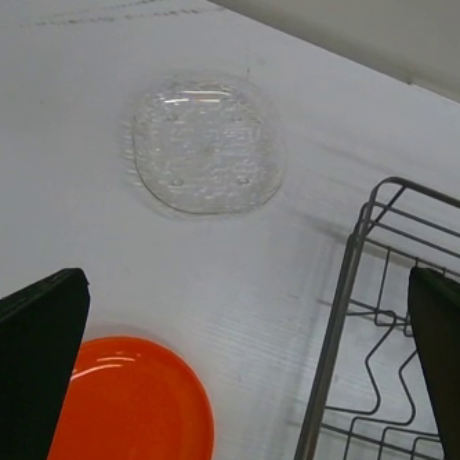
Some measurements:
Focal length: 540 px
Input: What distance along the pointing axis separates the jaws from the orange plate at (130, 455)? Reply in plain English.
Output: Along the gripper's pointing direction, the orange plate lies ahead of the fingertips by 4 centimeters.
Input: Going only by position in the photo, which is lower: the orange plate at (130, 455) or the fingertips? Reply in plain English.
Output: In the photo, the orange plate at (130, 455) appears lower than the fingertips.
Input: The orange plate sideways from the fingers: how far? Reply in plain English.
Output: In the left-right direction, the orange plate is displaced from the claw by 10 centimeters left.
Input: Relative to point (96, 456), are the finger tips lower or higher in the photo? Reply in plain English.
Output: In the photo, the finger tips appear higher than point (96, 456).
